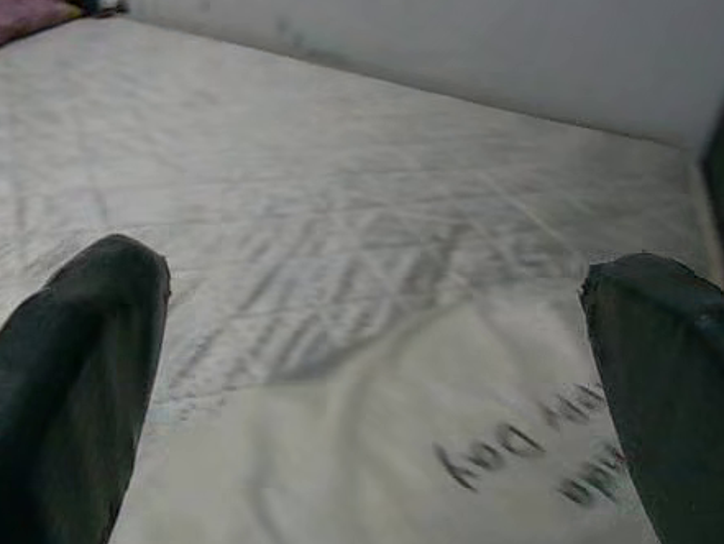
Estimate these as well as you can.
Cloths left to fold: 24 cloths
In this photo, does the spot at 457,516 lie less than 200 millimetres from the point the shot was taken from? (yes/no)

No.

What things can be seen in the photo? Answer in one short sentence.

There is a pale cloth with dark writing, a light patterned surface, a plain wall, part of a reddish-purple item, and two dark gripper fingers.

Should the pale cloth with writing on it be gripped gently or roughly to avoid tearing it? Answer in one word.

Gently

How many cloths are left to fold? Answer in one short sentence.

There are 24 cloths left to fold.

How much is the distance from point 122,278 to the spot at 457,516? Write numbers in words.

Two hundred eighty-three millimetres.

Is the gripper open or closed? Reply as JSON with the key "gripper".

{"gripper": "open"}

